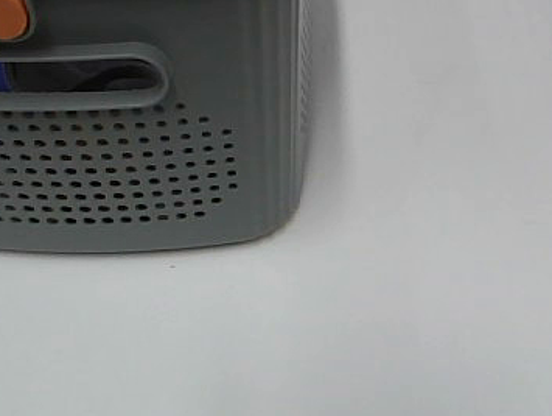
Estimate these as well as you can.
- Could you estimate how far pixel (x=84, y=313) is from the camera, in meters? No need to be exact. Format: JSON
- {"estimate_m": 0.41}
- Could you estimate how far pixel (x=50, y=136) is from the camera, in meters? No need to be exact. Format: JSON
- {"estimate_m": 0.36}
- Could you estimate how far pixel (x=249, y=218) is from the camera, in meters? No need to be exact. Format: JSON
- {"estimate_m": 0.41}
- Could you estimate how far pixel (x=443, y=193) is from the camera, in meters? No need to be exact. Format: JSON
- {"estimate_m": 0.45}
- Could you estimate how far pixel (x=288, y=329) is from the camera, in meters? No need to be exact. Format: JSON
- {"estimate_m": 0.40}
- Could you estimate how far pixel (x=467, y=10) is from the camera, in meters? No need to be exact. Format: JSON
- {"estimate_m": 0.56}
